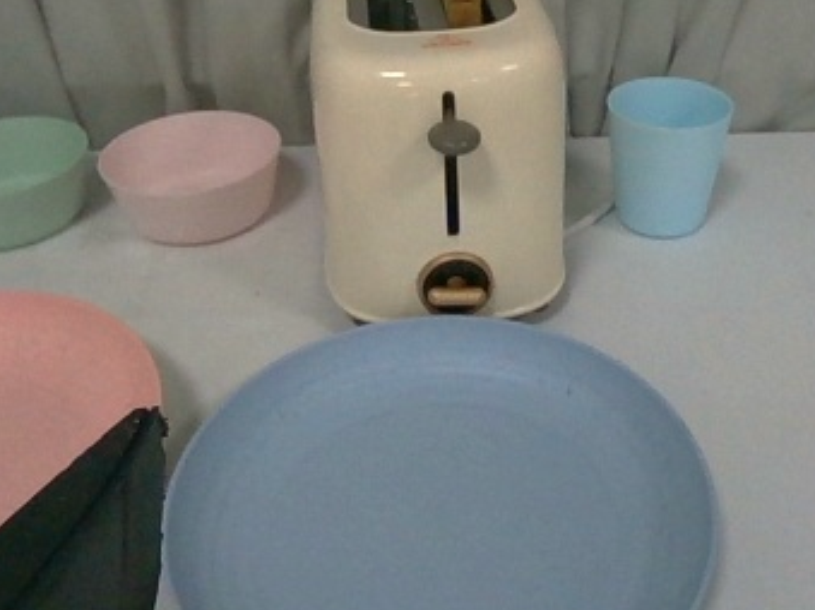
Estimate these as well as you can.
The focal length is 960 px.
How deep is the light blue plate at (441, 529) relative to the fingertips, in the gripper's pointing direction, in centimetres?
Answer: 20.5 cm forward.
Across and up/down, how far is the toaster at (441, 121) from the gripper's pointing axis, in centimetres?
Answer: 0.8 cm left, 12.6 cm down.
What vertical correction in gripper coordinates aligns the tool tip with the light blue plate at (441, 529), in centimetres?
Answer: 25.5 cm down.
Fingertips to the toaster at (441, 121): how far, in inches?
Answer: About 14.1 in.
